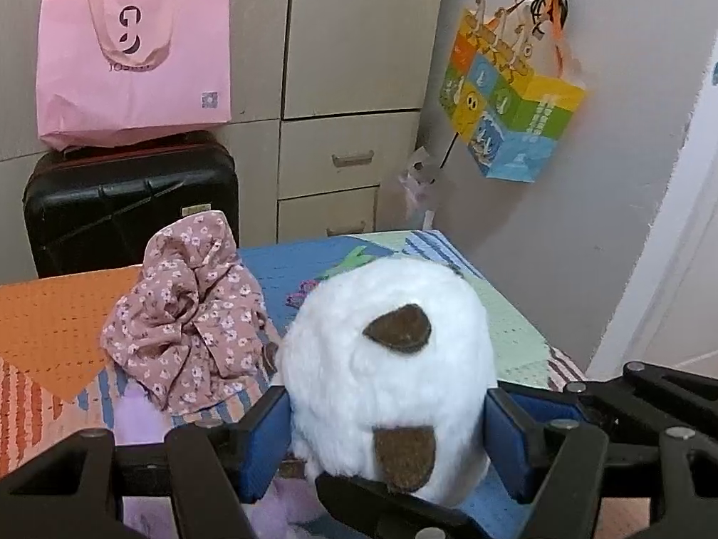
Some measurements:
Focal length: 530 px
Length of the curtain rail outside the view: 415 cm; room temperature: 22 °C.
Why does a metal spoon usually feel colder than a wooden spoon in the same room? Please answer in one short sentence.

Metal conducts heat away from the hand more quickly than wood does.

Planning a pinch grasp on the white plush toy seen at <386, 378>: how wide is it? Answer in mm. Just the number.

65

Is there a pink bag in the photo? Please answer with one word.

Yes

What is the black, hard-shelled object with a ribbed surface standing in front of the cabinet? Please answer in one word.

Suitcase

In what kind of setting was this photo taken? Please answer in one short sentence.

The photo was taken indoors, in a room with cabinets and a colourful patchwork cover.

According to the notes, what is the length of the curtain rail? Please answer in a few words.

415 cm

Roughly how far is the white plush toy seen at <386, 378> from the patchwork cover seen at <41, 335> in the actual scene? Answer in mm. Just the number.

249

What's the distance from my viewpoint to the patchwork cover seen at <41, 335>? Answer in mm. Just the number.

277

